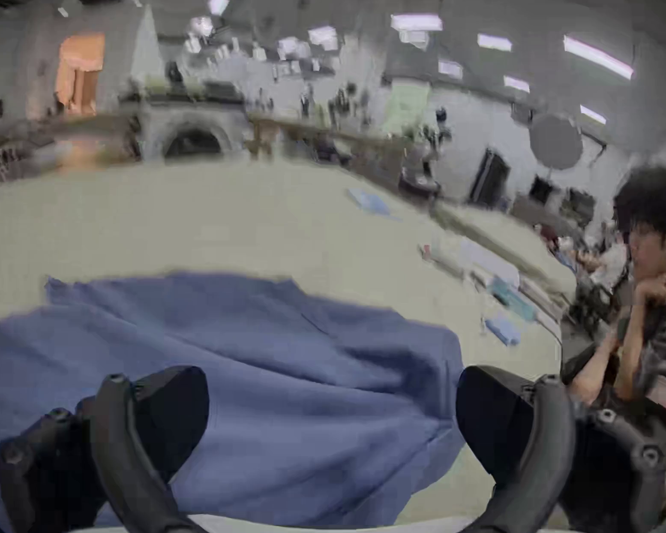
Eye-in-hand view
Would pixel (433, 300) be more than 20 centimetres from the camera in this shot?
Yep
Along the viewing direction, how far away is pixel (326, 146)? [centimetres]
Somewhere near 398.3 centimetres.
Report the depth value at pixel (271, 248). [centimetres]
Pixel (271, 248) sits about 40.7 centimetres away.
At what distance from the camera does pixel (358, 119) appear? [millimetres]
Maybe 3881 millimetres.
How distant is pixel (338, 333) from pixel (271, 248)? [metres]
About 0.204 metres apart.
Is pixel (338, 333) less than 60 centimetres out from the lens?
Yep
